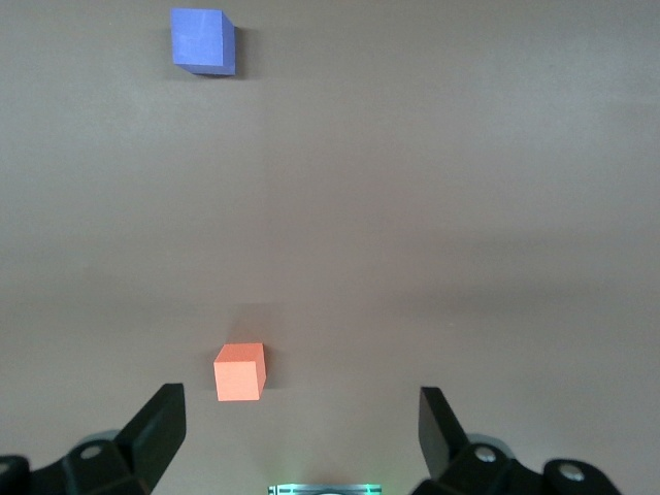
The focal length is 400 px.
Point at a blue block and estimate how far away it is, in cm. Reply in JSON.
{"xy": [202, 33], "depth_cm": 46.2}
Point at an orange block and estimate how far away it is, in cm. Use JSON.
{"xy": [239, 365], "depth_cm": 56.7}
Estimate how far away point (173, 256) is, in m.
0.59
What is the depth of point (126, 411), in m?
0.65
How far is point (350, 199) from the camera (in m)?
0.57
